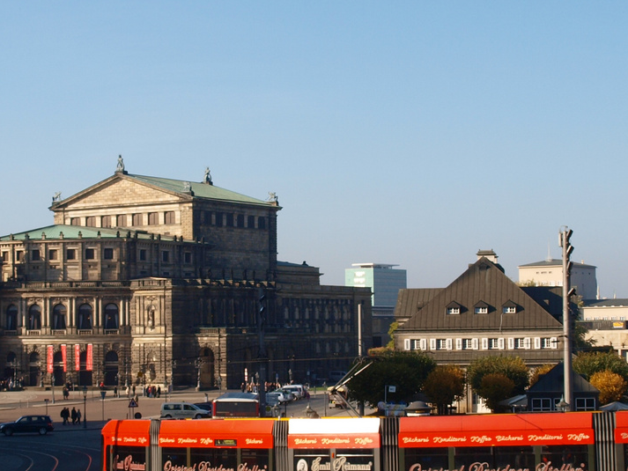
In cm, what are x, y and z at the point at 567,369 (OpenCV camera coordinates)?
(846, 447, 4033)

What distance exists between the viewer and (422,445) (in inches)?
1306

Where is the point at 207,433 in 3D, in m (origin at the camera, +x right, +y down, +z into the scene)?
(-3.18, 5.91, 35.68)

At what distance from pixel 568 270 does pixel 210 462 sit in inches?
570

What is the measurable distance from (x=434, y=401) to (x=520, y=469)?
42.6m

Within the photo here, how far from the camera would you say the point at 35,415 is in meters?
78.2

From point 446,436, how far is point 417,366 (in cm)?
4439

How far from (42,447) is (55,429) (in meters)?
14.3

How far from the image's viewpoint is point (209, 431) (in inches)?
1406

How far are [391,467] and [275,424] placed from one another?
144 inches

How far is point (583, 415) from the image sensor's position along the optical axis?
3211cm

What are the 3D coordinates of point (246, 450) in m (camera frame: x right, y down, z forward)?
(-1.98, 6.28, 34.99)

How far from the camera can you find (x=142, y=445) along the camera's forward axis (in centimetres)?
3729

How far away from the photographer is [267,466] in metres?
34.7

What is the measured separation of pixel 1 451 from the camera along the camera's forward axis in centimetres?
6076

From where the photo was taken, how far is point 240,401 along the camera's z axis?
72249 mm

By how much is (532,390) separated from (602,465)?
32.9 meters

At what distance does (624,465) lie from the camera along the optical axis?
105 feet
